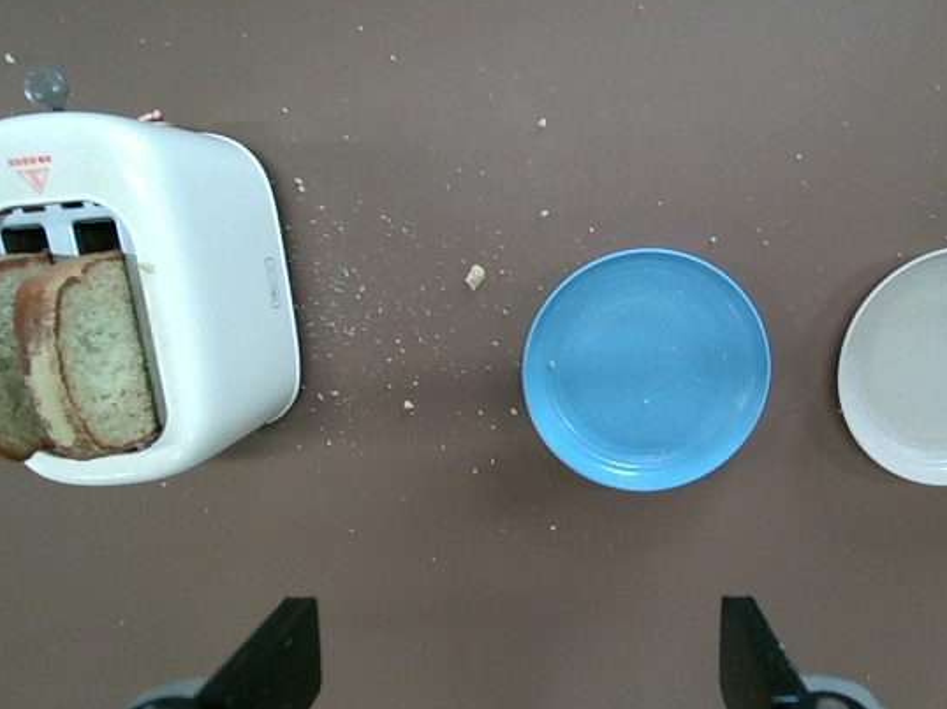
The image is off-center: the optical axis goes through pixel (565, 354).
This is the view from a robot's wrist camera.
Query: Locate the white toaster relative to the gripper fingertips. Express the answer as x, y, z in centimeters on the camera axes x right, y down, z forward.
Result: (-25.8, -15.8, 21.6)
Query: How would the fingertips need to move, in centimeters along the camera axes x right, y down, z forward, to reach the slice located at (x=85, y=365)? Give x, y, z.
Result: (-24.0, -5.7, 18.7)
